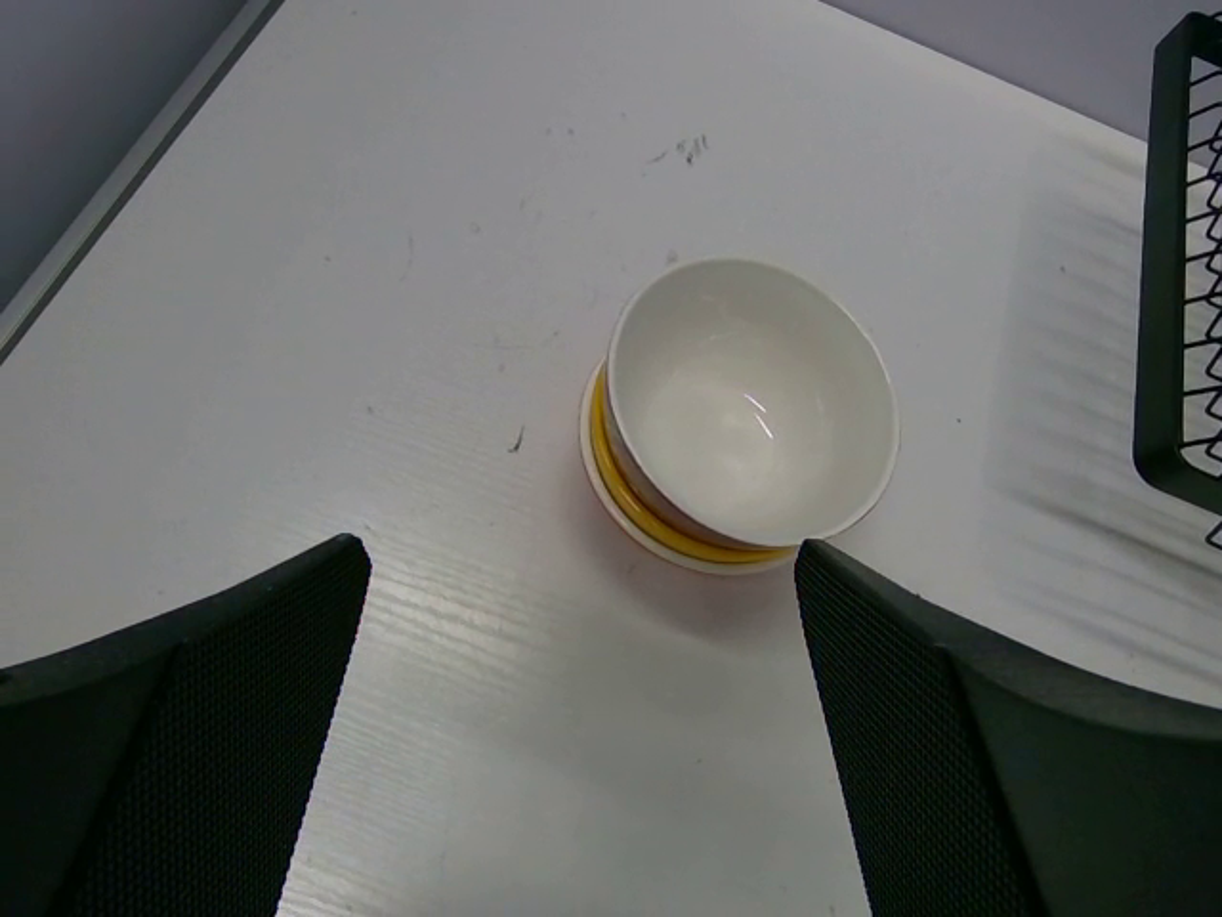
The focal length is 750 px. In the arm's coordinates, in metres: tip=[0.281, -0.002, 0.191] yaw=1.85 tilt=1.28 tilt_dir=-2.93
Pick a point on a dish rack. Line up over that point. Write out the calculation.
Dish rack: at (1177, 411)
Where the gripper would land: (506, 667)
Error right in the picture ≈ 0.228 m
Error up in the picture ≈ 0.082 m
Picture right, in the arm's axes = (cos(yaw), sin(yaw)) = (cos(1.85), sin(1.85)) = (-0.276, 0.961)
Picture up, in the arm's axes = (-sin(yaw), cos(yaw)) = (-0.961, -0.276)
Move = error right · picture right + error up · picture up = 0.228 · (-0.276, 0.961) + 0.082 · (-0.961, -0.276) = (-0.142, 0.196) m
New position = tip + move = (0.281, -0.002) + (-0.142, 0.196) = (0.139, 0.194) m
Length of the move = √((-0.142)² + 0.196²) = 0.242 m
Lined up already (within 0.02 m)? 0.242 ≥ 0.02, so no
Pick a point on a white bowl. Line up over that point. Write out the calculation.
White bowl: at (753, 409)
Where the gripper would land: (506, 667)
Error right in the picture ≈ 0.096 m
Error up in the picture ≈ 0.105 m
Picture right, in the arm's axes = (cos(yaw), sin(yaw)) = (cos(1.85), sin(1.85)) = (-0.276, 0.961)
Picture up, in the arm's axes = (-sin(yaw), cos(yaw)) = (-0.961, -0.276)
Move = error right · picture right + error up · picture up = 0.096 · (-0.276, 0.961) + 0.105 · (-0.961, -0.276) = (-0.127, 0.063) m
New position = tip + move = (0.281, -0.002) + (-0.127, 0.063) = (0.154, 0.061) m
Length of the move = √((-0.127)² + 0.063²) = 0.142 m
Lined up already (within 0.02 m)? 0.142 ≥ 0.02, so no
